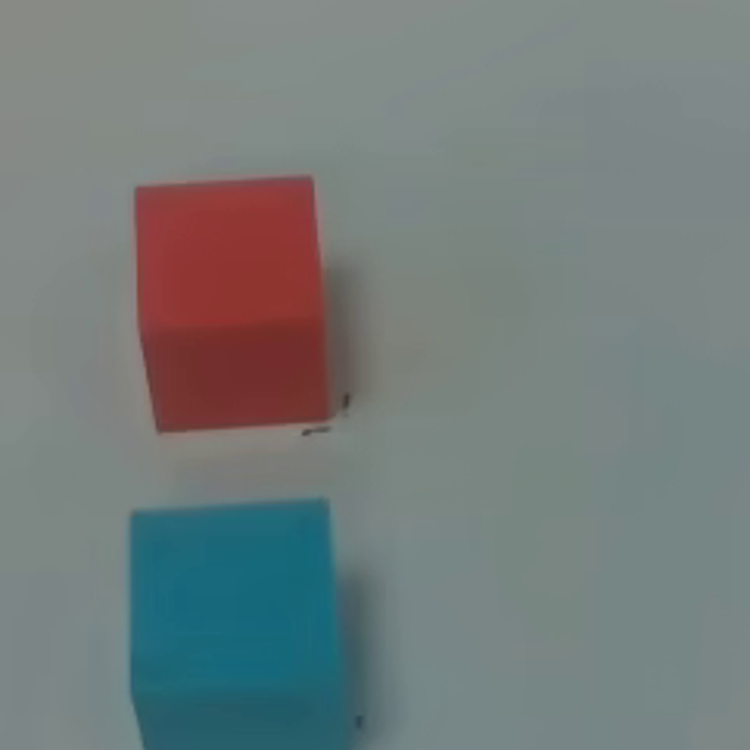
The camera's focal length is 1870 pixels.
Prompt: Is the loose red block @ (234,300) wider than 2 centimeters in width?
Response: yes

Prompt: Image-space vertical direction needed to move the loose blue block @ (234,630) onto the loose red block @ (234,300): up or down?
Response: up

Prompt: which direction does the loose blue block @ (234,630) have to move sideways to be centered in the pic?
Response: right

